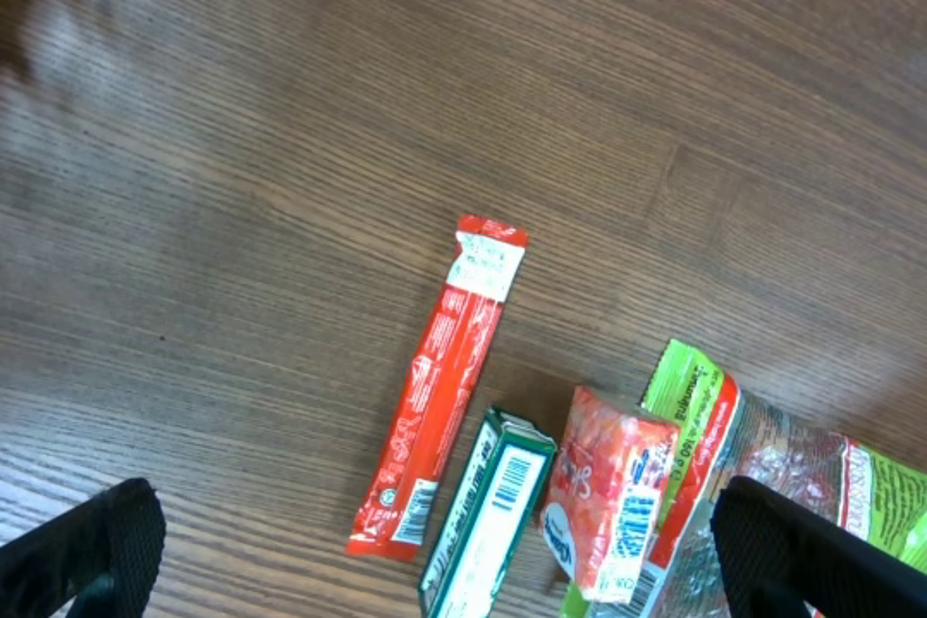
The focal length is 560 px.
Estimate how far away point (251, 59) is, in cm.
21.8
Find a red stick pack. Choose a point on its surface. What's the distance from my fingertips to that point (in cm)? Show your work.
Where the fingertips would meet: pixel (435, 509), depth ≈ 9.5 cm
Red stick pack: pixel (442, 377), depth ≈ 23.8 cm
Forward = object depth - fingertip depth = 23.8 - 9.5 = 14.3 cm
Right of the fingertips ≈ 0.1 cm
Down from the fingertips ≈ -0.6 cm
Straight-line distance = √(forward² + right² + down²) = √(14.3² + 0.1² + (-0.6)²) = 14.3 cm
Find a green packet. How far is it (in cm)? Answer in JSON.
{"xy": [506, 470], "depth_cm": 22.3}
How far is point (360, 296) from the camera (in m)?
0.237
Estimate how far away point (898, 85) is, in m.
0.273
